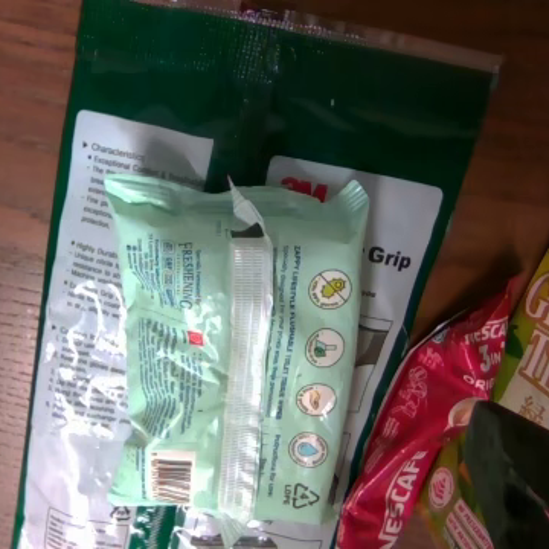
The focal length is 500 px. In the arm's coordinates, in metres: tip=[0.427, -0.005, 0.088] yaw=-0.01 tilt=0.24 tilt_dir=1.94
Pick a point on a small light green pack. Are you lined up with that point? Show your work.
Small light green pack: at (241, 258)
Where the gripper would land: (222, 346)
Gap right in the image ≈ 0.006 m
Gap up in the image ≈ 0.028 m
Image right, in the arm's axes = (cos(yaw), sin(yaw)) = (cos(-0.01), sin(-0.01)) = (1.000, -0.010)
Image up, in the arm's axes = (-sin(yaw), cos(yaw)) = (0.010, 1.000)
Move = gap right · image right + gap up · image up = 0.006 · (1.000, -0.010) + 0.028 · (0.010, 1.000) = (0.006, 0.028) m
Target = tip + move = (0.427, -0.005) + (0.006, 0.028) = (0.433, 0.023) m
Distance to move = √(0.006² + 0.028²) = 0.029 m
Lined up (within 0.02 m)? 0.029 ≥ 0.02, so no
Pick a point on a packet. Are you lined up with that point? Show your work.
Packet: at (447, 371)
Where the gripper would land: (222, 346)
Gap right in the image ≈ 0.077 m
Gap up in the image ≈ -0.014 m
Image right, in the arm's axes = (cos(yaw), sin(yaw)) = (cos(-0.01), sin(-0.01)) = (1.000, -0.010)
Image up, in the arm's axes = (-sin(yaw), cos(yaw)) = (0.010, 1.000)
Move = gap right · image right + gap up · image up = 0.077 · (1.000, -0.010) + (-0.014) · (0.010, 1.000) = (0.077, -0.015) m
Target = tip + move = (0.427, -0.005) + (0.077, -0.015) = (0.504, -0.020) m
Distance to move = √(0.077² + (-0.015)²) = 0.078 m
Lined up (within 0.02 m)? 0.078 ≥ 0.02, so no
